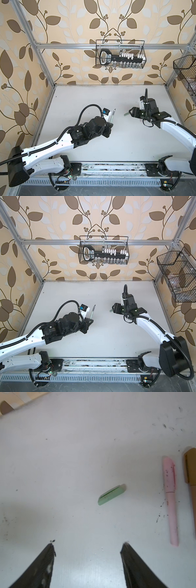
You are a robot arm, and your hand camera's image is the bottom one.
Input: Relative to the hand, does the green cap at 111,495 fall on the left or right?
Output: right
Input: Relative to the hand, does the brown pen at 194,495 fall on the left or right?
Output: right
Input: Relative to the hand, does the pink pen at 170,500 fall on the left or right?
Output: right
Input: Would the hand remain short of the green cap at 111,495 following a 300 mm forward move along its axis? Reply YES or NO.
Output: NO
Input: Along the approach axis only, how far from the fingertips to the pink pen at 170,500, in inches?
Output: 3.5 in
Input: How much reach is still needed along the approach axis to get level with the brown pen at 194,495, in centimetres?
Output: 8.5 cm
